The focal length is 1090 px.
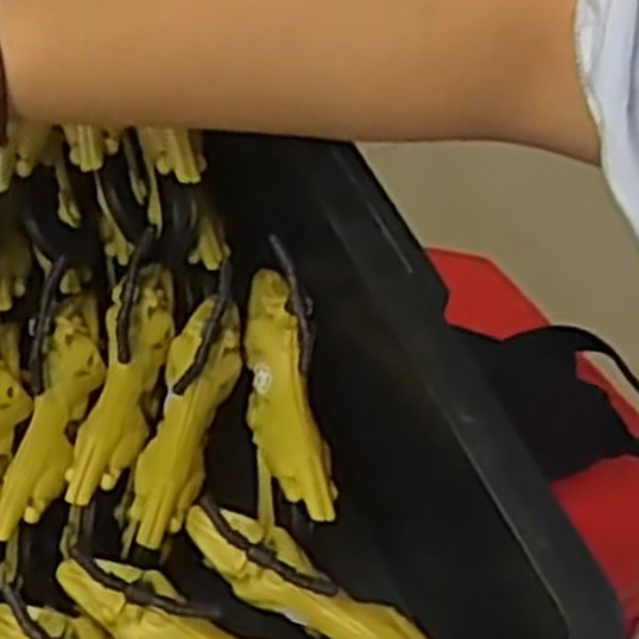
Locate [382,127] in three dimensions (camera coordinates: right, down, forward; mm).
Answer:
(19, -60, 358)

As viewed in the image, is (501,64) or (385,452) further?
(385,452)

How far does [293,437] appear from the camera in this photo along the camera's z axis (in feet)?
1.215

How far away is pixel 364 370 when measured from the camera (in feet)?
1.320

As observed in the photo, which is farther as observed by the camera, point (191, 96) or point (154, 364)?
point (154, 364)

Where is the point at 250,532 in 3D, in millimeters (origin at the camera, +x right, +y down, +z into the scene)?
(-22, 68, 345)

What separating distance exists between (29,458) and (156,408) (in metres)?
0.056

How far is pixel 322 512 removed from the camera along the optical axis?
1.166ft

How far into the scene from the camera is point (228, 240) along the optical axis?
1.368ft

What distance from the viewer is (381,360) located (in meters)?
0.399

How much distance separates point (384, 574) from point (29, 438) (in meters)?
0.138

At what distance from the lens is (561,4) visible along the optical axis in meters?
0.337

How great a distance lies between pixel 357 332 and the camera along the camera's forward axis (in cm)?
40.1

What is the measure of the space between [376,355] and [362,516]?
6.0 cm

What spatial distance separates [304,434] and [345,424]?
0.131ft

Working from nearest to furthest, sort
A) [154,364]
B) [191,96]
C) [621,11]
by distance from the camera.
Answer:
[621,11]
[191,96]
[154,364]

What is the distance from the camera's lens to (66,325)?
0.378 m

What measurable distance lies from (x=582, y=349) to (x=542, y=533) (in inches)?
19.29

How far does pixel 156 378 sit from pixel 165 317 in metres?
0.023

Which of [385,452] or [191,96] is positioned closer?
[191,96]

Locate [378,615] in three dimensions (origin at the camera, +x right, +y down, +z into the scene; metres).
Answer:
(0.018, 0.093, 0.340)

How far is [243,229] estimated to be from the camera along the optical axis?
0.417 meters

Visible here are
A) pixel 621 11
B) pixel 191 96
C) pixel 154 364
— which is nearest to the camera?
pixel 621 11
